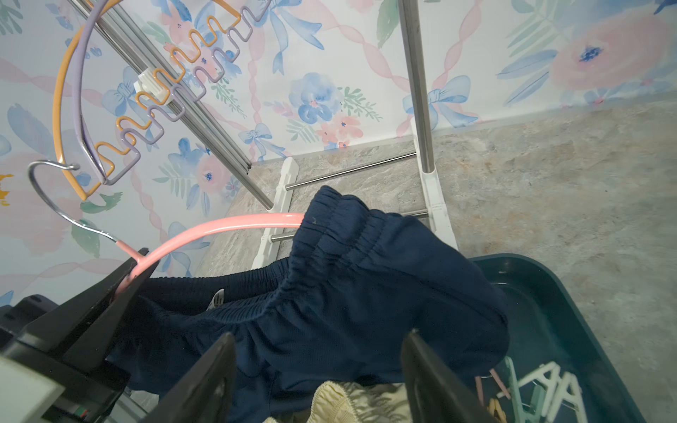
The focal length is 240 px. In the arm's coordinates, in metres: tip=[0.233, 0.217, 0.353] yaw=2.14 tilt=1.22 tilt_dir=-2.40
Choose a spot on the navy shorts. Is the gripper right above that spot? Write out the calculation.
Navy shorts: at (366, 286)
Spot straight below the gripper: (431, 410)
Gap right in the picture: about 0.001 m
Gap up in the picture: about 0.050 m
Picture right, in the arm's axes = (cos(yaw), sin(yaw)) = (cos(2.14), sin(2.14)) = (-0.539, 0.842)
Picture up, in the arm's axes = (-sin(yaw), cos(yaw)) = (-0.842, -0.539)
Move = gap right * picture right + gap up * picture up = 0.001 * (-0.539, 0.842) + 0.050 * (-0.842, -0.539) = (-0.043, -0.026) m
Target = tip + move = (0.233, 0.217) + (-0.043, -0.026) = (0.190, 0.191) m
Distance to move = sqrt((-0.043)^2 + (-0.026)^2) = 0.050 m
Lined up (within 0.02 m)? 0.050 >= 0.02, so no
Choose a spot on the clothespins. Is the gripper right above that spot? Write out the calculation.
Clothespins: at (540, 391)
Spot straight below the gripper: (431, 410)
Gap right in the picture: about 0.130 m
Gap up in the picture: about 0.014 m
Picture right, in the arm's axes = (cos(yaw), sin(yaw)) = (cos(2.14), sin(2.14)) = (-0.539, 0.842)
Picture up, in the arm's axes = (-sin(yaw), cos(yaw)) = (-0.842, -0.539)
Move = gap right * picture right + gap up * picture up = 0.130 * (-0.539, 0.842) + 0.014 * (-0.842, -0.539) = (-0.082, 0.102) m
Target = tip + move = (0.233, 0.217) + (-0.082, 0.102) = (0.151, 0.319) m
Distance to move = sqrt((-0.082)^2 + 0.102^2) = 0.131 m
Lined up (within 0.02 m)? 0.131 >= 0.02, so no
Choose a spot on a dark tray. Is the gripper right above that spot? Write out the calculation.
Dark tray: at (550, 293)
Spot straight below the gripper: (431, 410)
Gap right in the picture: about 0.180 m
Gap up in the picture: about 0.105 m
Picture right, in the arm's axes = (cos(yaw), sin(yaw)) = (cos(2.14), sin(2.14)) = (-0.539, 0.842)
Picture up, in the arm's axes = (-sin(yaw), cos(yaw)) = (-0.842, -0.539)
Move = gap right * picture right + gap up * picture up = 0.180 * (-0.539, 0.842) + 0.105 * (-0.842, -0.539) = (-0.185, 0.095) m
Target = tip + move = (0.233, 0.217) + (-0.185, 0.095) = (0.048, 0.312) m
Distance to move = sqrt((-0.185)^2 + 0.095^2) = 0.208 m
Lined up (within 0.02 m)? 0.208 >= 0.02, so no
